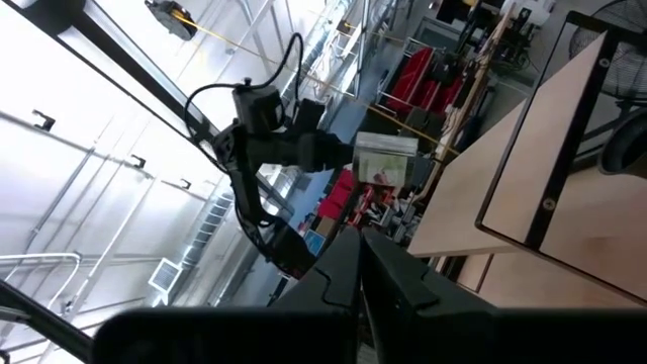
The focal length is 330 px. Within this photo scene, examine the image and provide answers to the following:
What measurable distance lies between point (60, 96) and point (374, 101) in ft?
10.233

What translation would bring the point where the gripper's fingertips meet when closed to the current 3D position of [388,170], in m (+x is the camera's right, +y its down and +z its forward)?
(0.088, -0.042, 0.398)

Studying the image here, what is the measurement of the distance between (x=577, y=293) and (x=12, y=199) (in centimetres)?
287.6

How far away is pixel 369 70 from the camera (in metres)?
4.122

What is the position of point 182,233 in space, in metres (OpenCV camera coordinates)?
(-1.781, 0.596, 4.066)

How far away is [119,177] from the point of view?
281.2 centimetres

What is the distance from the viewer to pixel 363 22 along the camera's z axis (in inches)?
154.80

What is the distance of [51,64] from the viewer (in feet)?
6.198

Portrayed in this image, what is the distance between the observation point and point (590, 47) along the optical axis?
28.0 centimetres

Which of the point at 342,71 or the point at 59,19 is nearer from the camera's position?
the point at 59,19

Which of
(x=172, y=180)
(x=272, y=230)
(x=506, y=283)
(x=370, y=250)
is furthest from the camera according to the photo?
(x=172, y=180)

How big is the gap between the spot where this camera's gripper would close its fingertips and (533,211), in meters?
0.192

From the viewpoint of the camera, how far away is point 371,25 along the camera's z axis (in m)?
3.942

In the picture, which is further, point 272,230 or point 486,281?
point 272,230

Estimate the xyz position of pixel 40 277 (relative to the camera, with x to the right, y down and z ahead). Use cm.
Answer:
(-227.4, 73.8, 258.9)

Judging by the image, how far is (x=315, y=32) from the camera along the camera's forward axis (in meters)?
3.972

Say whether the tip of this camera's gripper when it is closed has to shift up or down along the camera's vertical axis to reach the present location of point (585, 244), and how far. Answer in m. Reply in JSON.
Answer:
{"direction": "down", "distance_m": 0.053}

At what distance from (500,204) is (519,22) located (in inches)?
144.13

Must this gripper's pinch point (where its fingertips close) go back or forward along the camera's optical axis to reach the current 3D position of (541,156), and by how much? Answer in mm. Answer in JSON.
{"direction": "forward", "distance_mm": 161}

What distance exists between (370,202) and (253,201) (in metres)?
2.045

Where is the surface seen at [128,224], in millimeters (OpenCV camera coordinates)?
(-1844, 373, 3049)

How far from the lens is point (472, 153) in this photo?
0.507 metres

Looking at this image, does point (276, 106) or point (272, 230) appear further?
point (272, 230)

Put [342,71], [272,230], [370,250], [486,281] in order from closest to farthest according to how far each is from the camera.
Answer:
[370,250] → [486,281] → [272,230] → [342,71]

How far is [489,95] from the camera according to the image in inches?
135.11

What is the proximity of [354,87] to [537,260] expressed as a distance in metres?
3.913

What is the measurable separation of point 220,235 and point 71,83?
2483mm
